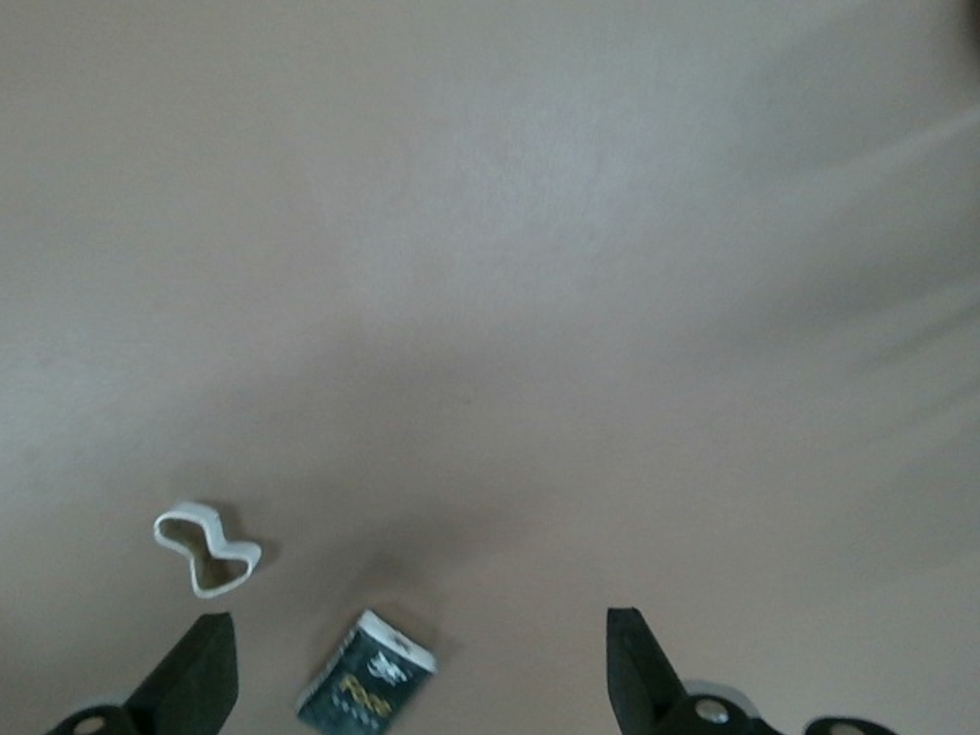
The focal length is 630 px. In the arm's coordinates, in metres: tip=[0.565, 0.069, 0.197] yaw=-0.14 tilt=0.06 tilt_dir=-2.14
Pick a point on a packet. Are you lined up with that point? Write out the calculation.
Packet: pixel (366, 683)
Going straight down, the gripper lands at: (449, 439)
Gap right in the image ≈ -0.051 m
Gap up in the image ≈ -0.151 m
Image right, in the arm's axes = (cos(yaw), sin(yaw)) = (cos(-0.14), sin(-0.14)) = (0.990, -0.140)
Image up, in the arm's axes = (-sin(yaw), cos(yaw)) = (0.140, 0.990)
Move = gap right · image right + gap up · image up = -0.051 · (0.990, -0.140) + (-0.151) · (0.140, 0.990) = (-0.072, -0.142) m
Target = tip + move = (0.565, 0.069) + (-0.072, -0.142) = (0.493, -0.073) m
Distance to move = √((-0.072)² + (-0.142)²) = 0.159 m
Lined up (within 0.02 m)? 0.159 ≥ 0.02, so no
